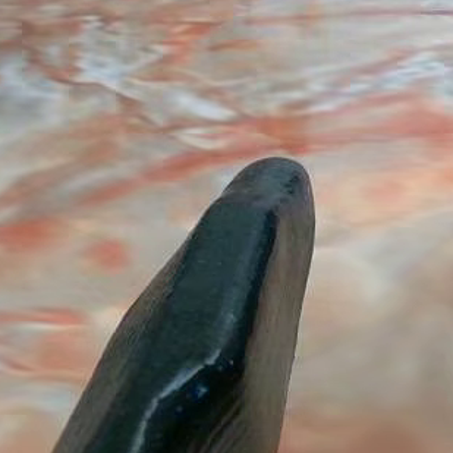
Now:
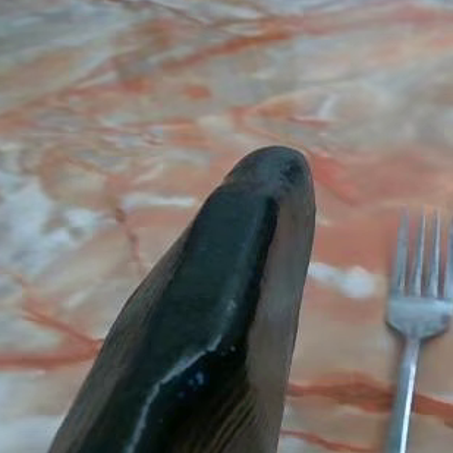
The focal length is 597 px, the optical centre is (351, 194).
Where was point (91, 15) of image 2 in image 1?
[26, 103]
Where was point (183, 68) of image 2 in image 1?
[106, 204]
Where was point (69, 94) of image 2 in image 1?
out of view
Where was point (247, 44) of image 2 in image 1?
[199, 165]
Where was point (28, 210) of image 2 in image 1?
out of view
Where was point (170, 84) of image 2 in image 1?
[80, 234]
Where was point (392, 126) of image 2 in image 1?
[378, 357]
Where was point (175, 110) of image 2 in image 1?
[68, 291]
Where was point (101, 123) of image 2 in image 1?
out of view
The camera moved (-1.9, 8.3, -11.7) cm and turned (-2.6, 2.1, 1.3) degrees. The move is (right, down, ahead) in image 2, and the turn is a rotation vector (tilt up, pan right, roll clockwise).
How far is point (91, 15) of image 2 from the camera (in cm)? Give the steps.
In image 1: (26, 103)
Lens distortion: small
With the camera's turn undone = (26, 103) rotated by (2.6, -2.1, -1.3) degrees = (-8, 81)
Parallax in x = -8 - 91 = -99 px
Pixels from centre = -8 - 351 = -359 px
Depth = (focal length × move right - pixels from centre × move ahead) / parallax = (597 × (-1.9) - (-359) × (-11.7)) / (-99) = (-1134.3 - 4200.3) / (-99) = -5334.6 / (-99) = 53.9 cm
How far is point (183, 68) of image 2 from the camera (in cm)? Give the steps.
In image 1: (106, 204)
Lens distortion: small
With the camera's turn undone = (106, 204) rotated by (2.6, -2.1, -1.3) degrees = (80, 183)
Parallax in y = 183 - 68 = 115 px
Pixels from centre = 183 - 194 = -11 px
Depth = (focal length × move down - pixels from centre × move ahead) / parallax = (597 × 8.3 - (-11) × (-11.7)) / 115 = (4955.1 - 128.7) / 115 = 4826.4 / 115 = 42.0 cm
